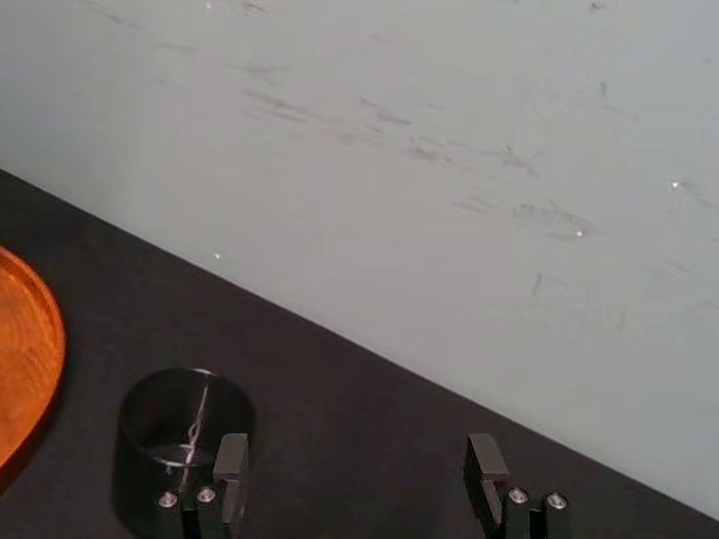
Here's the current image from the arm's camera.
What depth does the camera see the spot at pixel (386, 174) at?
about 40.6 centimetres
What is the depth value of the spot at pixel (39, 461)?
about 27.1 centimetres
How far off is the spot at pixel (620, 253) from the spot at pixel (88, 232)?
about 43.7 centimetres
which one is more distant the spot at pixel (152, 257) or the spot at pixel (671, 11)
the spot at pixel (152, 257)
Which of the spot at pixel (88, 232) and the spot at pixel (620, 253) is at the greater distance from the camera?
the spot at pixel (88, 232)
Give me the range from the camera to the spot at pixel (350, 445).
about 34.9 centimetres
For the log: distance between the spot at pixel (39, 461) and the spot at pixel (386, 174)?
about 28.7 centimetres
